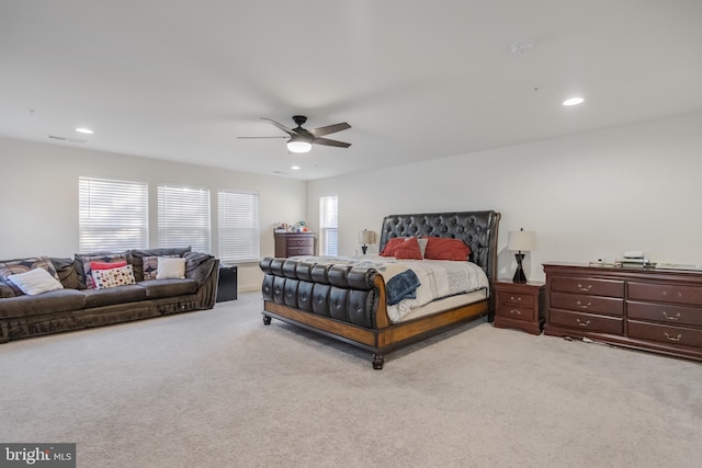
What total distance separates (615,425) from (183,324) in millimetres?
4737

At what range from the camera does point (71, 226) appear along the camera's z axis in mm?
5266

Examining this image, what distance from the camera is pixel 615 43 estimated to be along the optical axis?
7.50 feet

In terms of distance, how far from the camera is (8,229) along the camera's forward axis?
474 cm

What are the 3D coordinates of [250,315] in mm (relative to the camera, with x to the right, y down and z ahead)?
(-1546, 1251, 5219)

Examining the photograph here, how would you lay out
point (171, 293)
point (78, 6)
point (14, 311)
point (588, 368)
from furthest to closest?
point (171, 293) → point (14, 311) → point (588, 368) → point (78, 6)

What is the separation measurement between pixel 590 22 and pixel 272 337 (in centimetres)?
407

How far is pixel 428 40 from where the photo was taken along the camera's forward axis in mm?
2256

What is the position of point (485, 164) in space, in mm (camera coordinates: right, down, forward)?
(2083, -1071, 5250)

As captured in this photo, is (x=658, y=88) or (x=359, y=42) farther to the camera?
(x=658, y=88)

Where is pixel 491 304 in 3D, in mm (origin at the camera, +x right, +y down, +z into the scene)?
(2024, 1008, 4863)

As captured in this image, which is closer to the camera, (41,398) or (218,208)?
(41,398)

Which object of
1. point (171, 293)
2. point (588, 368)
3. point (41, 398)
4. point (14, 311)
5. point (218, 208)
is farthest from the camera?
point (218, 208)

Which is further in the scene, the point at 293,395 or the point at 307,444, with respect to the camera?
the point at 293,395

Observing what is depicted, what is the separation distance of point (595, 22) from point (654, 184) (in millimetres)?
2773

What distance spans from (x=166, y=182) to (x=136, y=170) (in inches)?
19.4

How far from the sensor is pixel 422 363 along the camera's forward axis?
3.28m

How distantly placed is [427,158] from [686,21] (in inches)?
151

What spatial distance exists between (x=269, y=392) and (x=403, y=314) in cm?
143

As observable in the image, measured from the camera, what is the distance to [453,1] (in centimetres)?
188

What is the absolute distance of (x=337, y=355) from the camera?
3.49 meters

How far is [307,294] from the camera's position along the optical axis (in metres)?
3.95

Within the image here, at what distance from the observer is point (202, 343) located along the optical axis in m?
3.88
